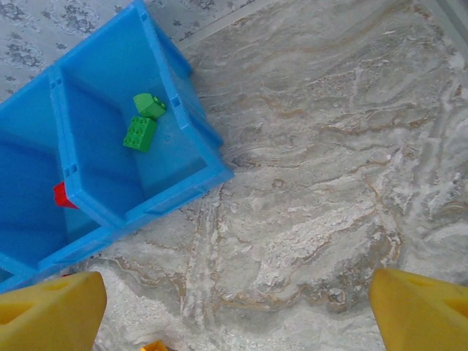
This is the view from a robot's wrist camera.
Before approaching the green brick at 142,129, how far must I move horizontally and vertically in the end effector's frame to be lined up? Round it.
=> Left by 13cm, then down by 4cm
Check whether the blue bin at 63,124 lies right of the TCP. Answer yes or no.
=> No
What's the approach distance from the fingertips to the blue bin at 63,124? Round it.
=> 27cm
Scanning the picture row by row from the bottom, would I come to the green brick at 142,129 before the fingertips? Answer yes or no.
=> No
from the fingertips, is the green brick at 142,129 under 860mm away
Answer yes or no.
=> Yes
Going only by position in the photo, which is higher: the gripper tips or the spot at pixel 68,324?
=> The gripper tips
